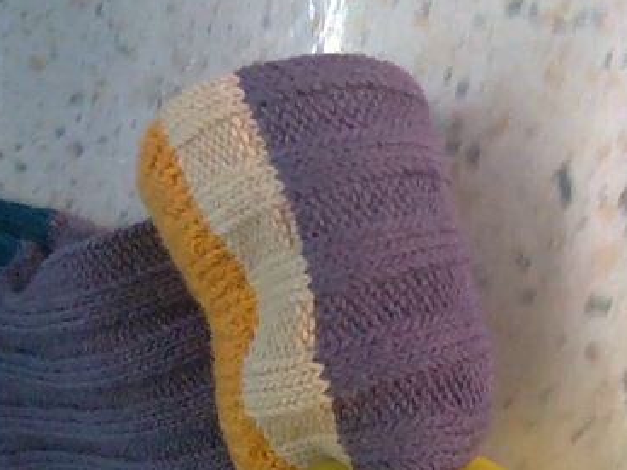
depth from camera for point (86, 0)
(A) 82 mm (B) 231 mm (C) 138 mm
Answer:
(C)
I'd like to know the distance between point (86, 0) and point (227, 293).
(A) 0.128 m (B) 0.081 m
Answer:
(B)
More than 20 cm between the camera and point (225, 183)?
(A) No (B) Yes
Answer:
(A)
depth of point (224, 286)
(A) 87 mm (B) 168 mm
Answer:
(A)
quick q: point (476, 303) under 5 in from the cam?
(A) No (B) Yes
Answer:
(B)
